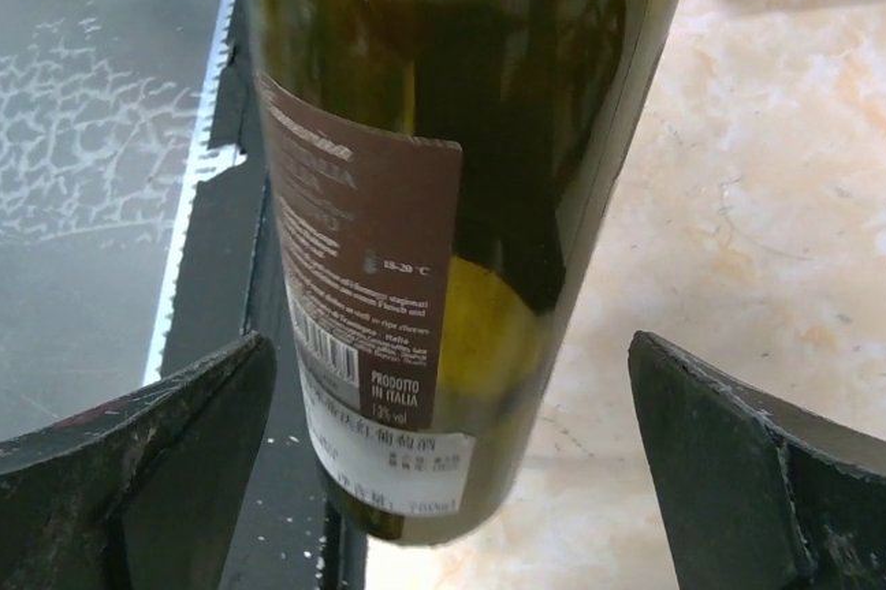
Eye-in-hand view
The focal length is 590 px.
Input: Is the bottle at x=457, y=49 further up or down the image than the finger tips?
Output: Up.
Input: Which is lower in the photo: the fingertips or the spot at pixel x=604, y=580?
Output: The spot at pixel x=604, y=580.
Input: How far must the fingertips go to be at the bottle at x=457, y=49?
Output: Roughly 0.085 m.
